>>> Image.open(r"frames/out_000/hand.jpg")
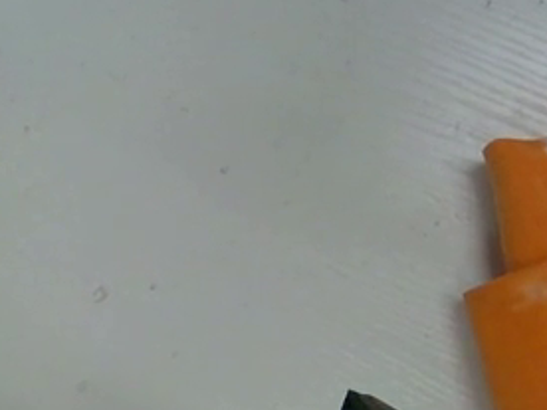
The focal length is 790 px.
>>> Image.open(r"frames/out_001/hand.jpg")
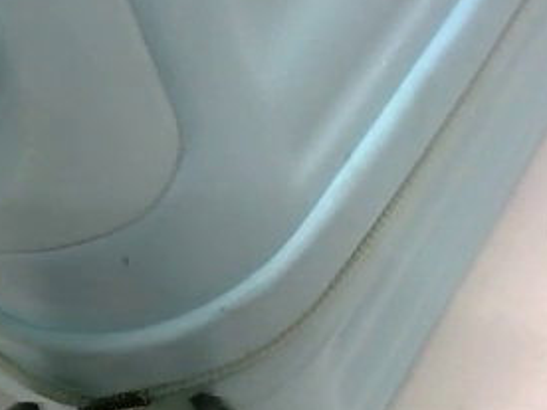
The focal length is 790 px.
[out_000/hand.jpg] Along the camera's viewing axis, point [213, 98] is 0.37 meters out.
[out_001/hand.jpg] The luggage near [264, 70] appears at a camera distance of 0.11 meters.
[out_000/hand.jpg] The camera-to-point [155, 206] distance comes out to 0.37 meters.
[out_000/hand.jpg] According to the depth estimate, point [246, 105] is 0.37 meters from the camera.
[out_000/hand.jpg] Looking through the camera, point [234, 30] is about 0.38 meters away.
